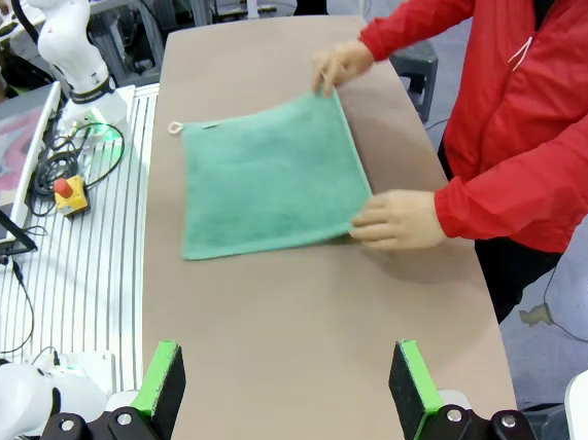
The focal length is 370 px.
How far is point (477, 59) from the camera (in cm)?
52.5
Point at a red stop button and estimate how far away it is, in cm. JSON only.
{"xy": [68, 188], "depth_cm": 78.9}
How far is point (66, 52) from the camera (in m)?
0.67
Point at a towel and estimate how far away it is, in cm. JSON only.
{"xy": [268, 176], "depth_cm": 70.5}
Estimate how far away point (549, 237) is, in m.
0.58
